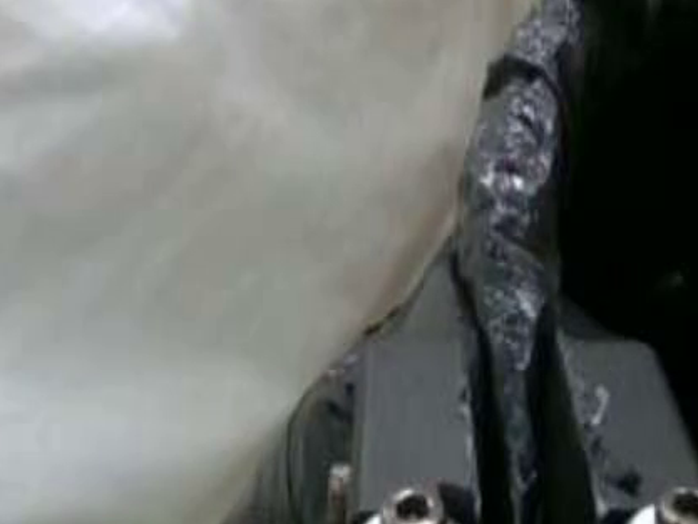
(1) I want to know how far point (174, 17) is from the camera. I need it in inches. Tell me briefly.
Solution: Point (174, 17) sits 13.1 in from the camera.
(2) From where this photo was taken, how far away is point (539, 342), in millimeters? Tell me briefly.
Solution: In camera coordinates, point (539, 342) has a depth of 111 mm.
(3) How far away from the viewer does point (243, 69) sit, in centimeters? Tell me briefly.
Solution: Measured from the camera, point (243, 69) is 35.9 cm away.
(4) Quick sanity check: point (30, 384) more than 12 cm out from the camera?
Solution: Yep.
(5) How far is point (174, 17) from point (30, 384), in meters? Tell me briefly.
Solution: In the real scene, point (174, 17) and point (30, 384) are separated by 0.124 m, point to point.
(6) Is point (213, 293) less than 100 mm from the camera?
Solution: Nope.
